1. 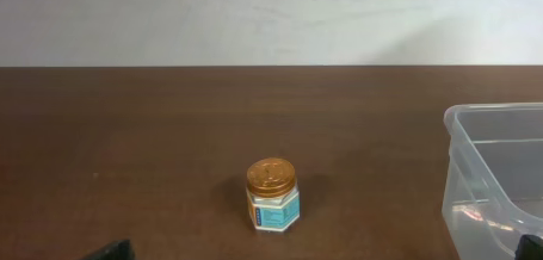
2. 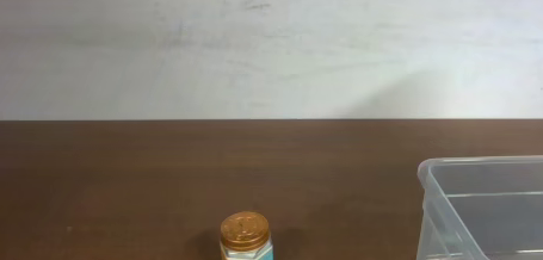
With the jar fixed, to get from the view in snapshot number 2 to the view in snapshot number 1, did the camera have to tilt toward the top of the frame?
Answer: No.
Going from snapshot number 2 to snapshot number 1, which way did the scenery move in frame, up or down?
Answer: Up.
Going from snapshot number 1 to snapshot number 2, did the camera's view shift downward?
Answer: No.
